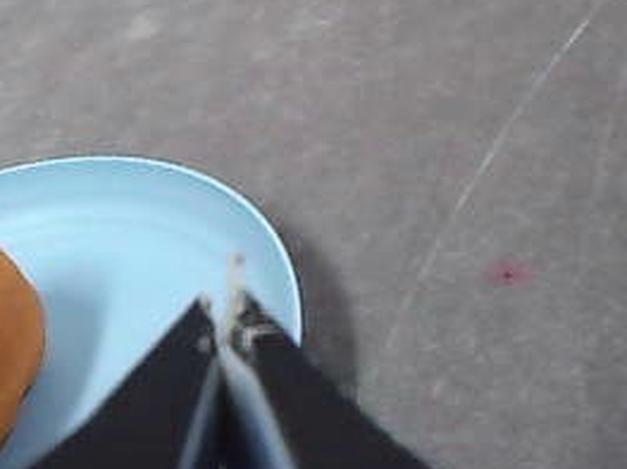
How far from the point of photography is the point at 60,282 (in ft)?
1.13

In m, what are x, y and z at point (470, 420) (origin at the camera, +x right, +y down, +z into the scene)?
(0.038, 0.045, 0.274)

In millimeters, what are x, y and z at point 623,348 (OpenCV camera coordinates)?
(76, 28, 280)

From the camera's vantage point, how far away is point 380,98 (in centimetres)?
39.0

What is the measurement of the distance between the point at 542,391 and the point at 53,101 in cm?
25.8

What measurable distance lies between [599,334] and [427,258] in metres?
0.06

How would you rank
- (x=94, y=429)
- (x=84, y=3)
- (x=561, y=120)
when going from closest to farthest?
(x=94, y=429) → (x=561, y=120) → (x=84, y=3)

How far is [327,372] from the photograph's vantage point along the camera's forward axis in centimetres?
29.7

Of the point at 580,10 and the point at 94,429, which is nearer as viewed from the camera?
the point at 94,429

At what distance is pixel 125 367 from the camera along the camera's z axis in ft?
1.02

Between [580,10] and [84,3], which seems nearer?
[580,10]

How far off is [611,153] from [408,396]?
108mm

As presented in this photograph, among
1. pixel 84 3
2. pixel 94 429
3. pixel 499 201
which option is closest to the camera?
pixel 94 429

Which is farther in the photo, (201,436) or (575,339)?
(575,339)

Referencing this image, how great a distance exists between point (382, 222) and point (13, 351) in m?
0.12

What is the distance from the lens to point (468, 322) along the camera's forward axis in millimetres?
298

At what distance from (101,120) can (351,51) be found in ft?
0.34

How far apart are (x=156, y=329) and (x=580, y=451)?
12.4 cm

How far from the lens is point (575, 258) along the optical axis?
1.006 ft

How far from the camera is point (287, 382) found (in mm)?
106

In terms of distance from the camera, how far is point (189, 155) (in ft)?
1.29

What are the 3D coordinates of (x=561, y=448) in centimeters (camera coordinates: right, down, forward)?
(5.7, 4.9, 26.2)

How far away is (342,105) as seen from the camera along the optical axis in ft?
1.29
